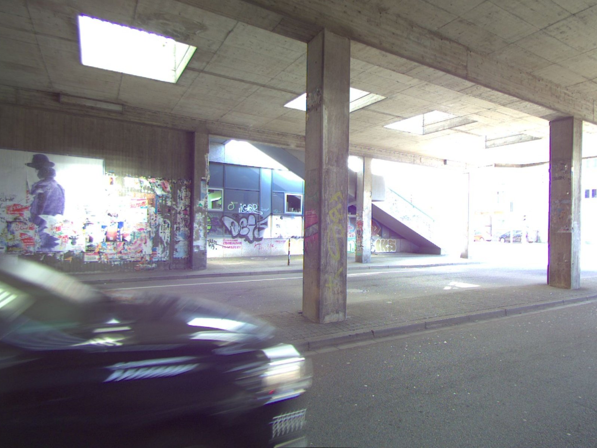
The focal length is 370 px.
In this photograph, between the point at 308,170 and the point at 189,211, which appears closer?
the point at 308,170

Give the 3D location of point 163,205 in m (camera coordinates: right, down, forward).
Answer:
(-4.34, -0.57, 12.19)

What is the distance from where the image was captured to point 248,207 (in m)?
17.2

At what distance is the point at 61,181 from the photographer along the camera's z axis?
1094cm

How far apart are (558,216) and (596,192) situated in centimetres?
4224

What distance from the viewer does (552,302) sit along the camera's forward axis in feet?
23.1

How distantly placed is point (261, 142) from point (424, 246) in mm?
12482

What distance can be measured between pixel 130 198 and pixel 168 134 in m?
2.32

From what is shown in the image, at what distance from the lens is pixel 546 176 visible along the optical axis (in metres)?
9.18

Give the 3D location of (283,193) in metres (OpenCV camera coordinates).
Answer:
(-0.73, -1.44, 18.01)

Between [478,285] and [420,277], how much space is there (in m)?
2.17

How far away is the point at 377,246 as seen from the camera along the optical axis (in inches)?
822

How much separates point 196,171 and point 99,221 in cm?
321

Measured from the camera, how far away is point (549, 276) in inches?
348

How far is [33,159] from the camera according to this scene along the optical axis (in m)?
10.6

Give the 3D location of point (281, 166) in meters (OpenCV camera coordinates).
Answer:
(-0.79, -2.69, 17.89)

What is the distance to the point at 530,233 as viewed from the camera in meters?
44.4

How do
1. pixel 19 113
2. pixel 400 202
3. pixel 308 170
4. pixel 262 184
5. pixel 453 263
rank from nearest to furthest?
1. pixel 308 170
2. pixel 19 113
3. pixel 453 263
4. pixel 262 184
5. pixel 400 202

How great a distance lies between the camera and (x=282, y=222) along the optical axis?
18.1 m

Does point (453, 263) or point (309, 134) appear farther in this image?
point (453, 263)

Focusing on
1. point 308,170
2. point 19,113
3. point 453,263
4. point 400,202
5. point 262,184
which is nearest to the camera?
point 308,170

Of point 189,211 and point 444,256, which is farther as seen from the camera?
point 444,256

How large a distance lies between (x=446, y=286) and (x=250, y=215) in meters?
10.4
